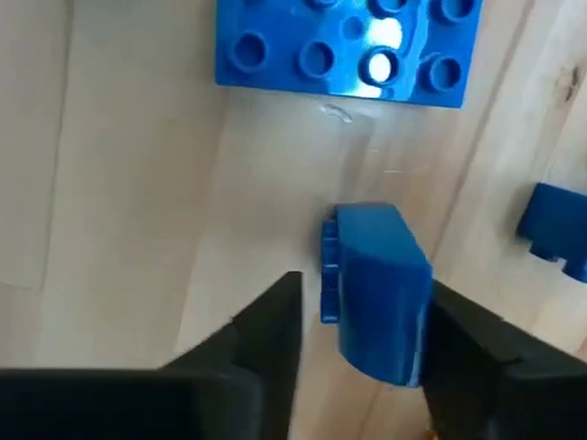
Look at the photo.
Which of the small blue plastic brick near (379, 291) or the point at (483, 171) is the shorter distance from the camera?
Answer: The small blue plastic brick near (379, 291) is in front.
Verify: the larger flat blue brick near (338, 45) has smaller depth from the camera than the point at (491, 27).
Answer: yes
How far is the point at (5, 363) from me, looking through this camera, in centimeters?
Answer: Approximately 14.1 cm.
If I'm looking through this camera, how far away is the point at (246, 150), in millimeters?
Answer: 124 mm from the camera.
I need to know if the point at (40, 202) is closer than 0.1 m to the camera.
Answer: no
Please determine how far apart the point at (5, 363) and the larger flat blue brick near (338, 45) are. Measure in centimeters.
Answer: About 15.0 cm, straight-line.
